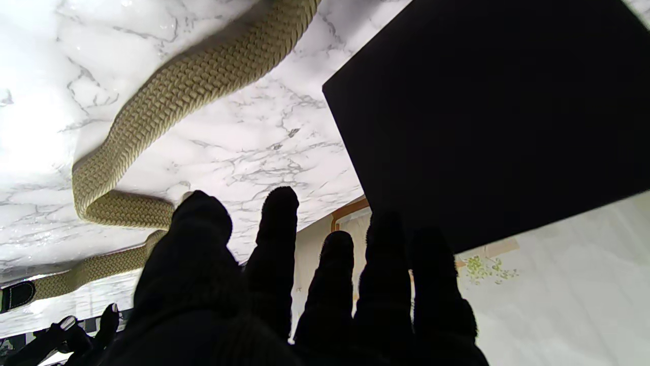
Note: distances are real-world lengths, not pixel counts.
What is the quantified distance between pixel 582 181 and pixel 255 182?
28.6 cm

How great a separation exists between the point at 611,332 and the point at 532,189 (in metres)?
0.44

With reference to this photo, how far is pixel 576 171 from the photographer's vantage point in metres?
0.12

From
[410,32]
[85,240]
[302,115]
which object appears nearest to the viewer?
[410,32]

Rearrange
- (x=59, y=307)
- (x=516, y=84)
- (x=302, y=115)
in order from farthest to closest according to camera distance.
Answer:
(x=59, y=307) > (x=302, y=115) > (x=516, y=84)

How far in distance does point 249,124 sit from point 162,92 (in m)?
0.08

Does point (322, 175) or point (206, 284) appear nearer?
point (206, 284)

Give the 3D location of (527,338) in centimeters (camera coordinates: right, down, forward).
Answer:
(32.3, 22.3, 42.4)

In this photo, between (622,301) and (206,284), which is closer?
(206,284)

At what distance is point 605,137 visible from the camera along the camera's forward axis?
11.3 centimetres

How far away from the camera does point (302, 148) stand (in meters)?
0.29

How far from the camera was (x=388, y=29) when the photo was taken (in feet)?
0.57

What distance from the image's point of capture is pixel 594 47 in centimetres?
11.5

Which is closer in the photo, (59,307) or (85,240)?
(85,240)

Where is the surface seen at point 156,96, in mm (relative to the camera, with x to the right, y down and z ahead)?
(-93, -56, 157)

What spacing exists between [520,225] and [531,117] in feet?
0.17

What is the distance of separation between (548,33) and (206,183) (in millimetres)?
286

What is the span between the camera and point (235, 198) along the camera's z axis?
13.96 inches

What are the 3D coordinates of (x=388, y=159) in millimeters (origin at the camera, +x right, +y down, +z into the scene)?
(43, -22, 173)

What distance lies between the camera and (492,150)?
0.452 feet

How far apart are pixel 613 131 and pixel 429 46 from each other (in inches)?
3.72

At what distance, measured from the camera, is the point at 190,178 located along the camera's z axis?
27.3 cm

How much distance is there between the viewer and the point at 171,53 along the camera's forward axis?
0.15 meters
